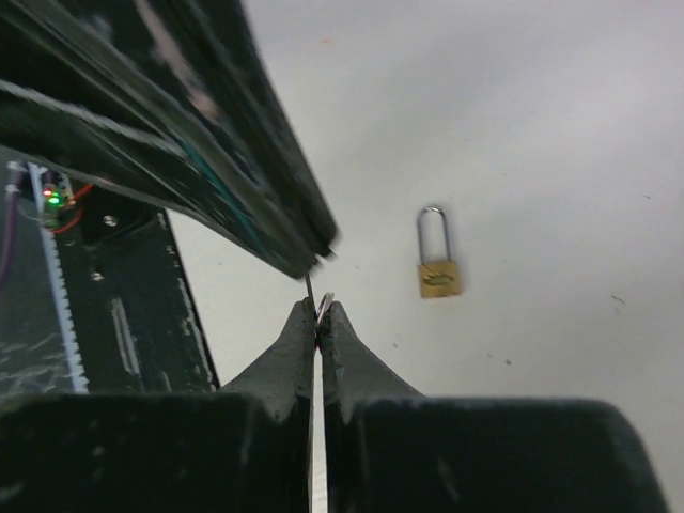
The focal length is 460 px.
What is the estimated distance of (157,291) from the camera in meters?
0.408

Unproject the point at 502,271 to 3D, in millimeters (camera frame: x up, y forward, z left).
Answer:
(-12, 357, -122)

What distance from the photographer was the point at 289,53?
44.2 centimetres

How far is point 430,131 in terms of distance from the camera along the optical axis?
395 millimetres

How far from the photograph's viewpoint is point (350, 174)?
40.0cm

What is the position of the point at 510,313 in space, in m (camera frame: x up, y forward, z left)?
(-0.043, 0.349, -0.125)

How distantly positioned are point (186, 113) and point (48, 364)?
44.0cm

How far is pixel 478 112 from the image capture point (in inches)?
15.37

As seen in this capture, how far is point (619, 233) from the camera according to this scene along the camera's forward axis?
1.140 ft

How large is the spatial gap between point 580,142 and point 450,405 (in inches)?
15.44

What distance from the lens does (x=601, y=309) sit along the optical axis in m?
0.338

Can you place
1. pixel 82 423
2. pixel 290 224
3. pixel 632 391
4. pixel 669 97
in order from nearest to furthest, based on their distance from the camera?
pixel 82 423 < pixel 290 224 < pixel 632 391 < pixel 669 97

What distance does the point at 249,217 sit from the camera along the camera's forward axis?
0.278ft

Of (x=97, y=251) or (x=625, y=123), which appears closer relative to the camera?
(x=625, y=123)

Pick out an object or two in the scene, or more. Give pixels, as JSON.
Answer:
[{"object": "key", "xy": [310, 285]}]

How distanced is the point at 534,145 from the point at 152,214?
1.118 ft

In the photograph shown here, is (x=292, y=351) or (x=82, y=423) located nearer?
(x=82, y=423)

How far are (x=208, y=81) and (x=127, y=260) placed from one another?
1.297 feet
